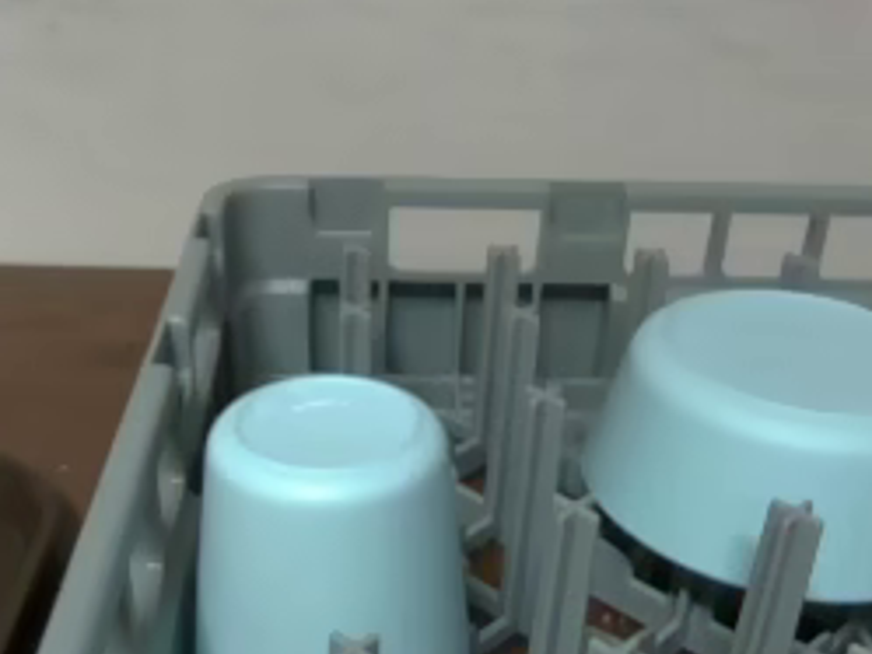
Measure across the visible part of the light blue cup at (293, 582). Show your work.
Real size: about 6.4 cm
Edge pixels: (197, 582), (464, 582)
Apparent size = 464 - 197 = 267 px
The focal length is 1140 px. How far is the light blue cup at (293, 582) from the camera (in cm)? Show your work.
Depth = focal length * real size / apparent size = 1140 * 6.4 / 267 = 27.3 cm
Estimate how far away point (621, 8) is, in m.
0.540
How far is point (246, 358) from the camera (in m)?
0.454
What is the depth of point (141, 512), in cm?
26.5
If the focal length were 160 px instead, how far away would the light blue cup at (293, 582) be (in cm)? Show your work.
Depth = focal length * real size / apparent size = 160 * 6.4 / 267 = 3.8 cm
